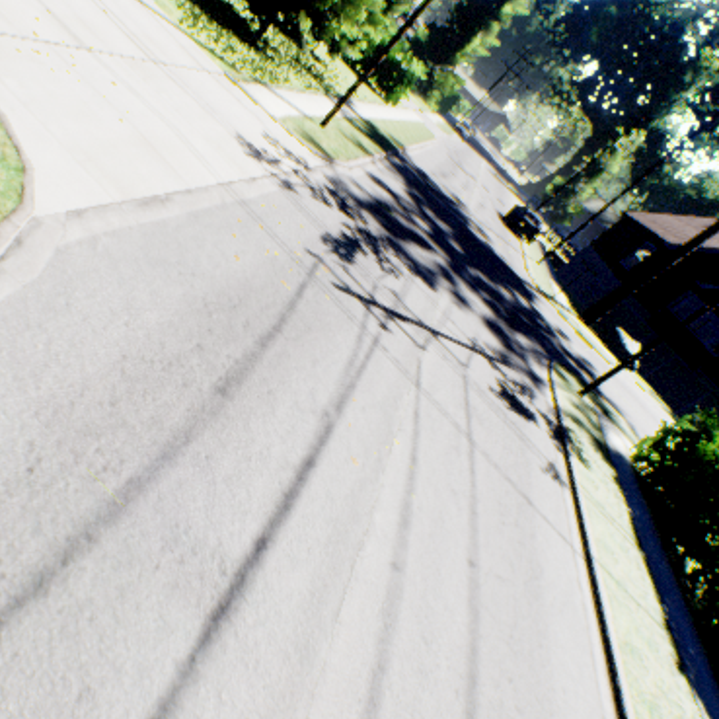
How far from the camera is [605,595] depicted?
10.8 metres

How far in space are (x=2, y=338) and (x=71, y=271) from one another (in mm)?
1377

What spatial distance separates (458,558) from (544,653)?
1.58 m

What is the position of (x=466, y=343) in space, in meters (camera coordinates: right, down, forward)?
(2.45, -0.36, 15.54)

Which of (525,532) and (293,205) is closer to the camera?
(525,532)

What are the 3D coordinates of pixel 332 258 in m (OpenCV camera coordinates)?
(-0.60, -1.99, 12.36)

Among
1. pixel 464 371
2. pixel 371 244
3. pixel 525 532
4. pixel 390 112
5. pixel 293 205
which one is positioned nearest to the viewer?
pixel 525 532

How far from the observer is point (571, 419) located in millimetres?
17852

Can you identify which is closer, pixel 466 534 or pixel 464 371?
pixel 466 534

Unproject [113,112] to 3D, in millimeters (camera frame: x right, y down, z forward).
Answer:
(-3763, -3782, 9134)

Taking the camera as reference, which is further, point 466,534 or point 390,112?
point 390,112

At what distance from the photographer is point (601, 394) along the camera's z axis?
82.1 ft

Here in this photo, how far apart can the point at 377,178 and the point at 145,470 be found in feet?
59.9

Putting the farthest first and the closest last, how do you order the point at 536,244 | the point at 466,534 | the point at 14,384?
1. the point at 536,244
2. the point at 466,534
3. the point at 14,384

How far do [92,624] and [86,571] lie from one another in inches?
14.3

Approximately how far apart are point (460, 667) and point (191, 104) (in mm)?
10917

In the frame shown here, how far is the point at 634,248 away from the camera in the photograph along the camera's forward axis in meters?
47.7

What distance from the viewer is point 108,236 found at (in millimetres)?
6868

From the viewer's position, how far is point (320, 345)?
9229 mm

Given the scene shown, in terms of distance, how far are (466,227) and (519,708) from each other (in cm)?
2460

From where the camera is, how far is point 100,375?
533cm

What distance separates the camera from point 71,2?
11.1m

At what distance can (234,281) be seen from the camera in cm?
852
